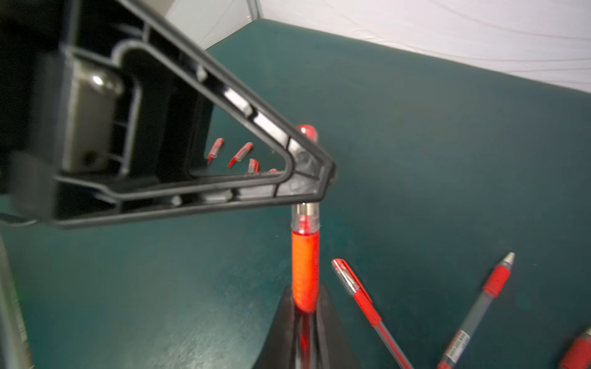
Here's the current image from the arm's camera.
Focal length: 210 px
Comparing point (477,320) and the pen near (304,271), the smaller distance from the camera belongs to the pen near (304,271).
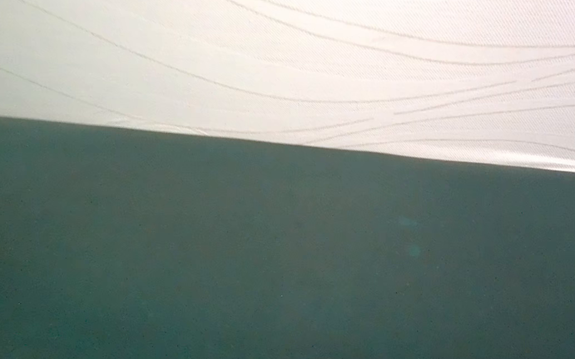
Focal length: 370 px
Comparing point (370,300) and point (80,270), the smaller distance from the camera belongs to point (370,300).
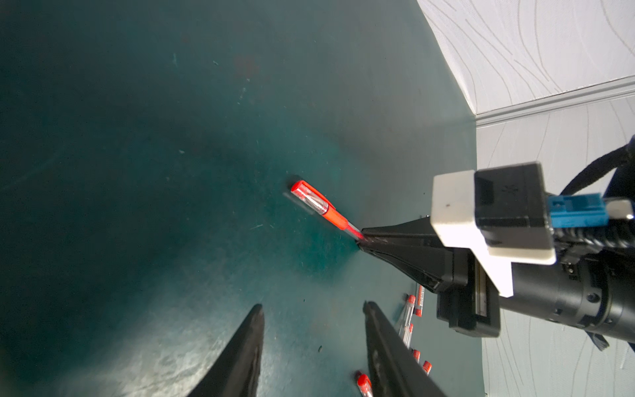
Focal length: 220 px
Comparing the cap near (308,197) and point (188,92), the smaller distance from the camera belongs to point (188,92).
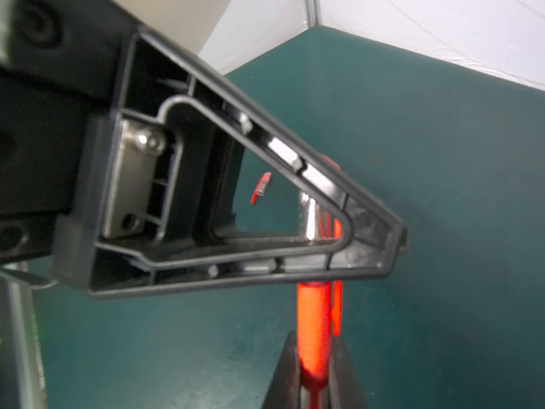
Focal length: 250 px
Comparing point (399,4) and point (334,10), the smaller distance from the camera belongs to point (399,4).
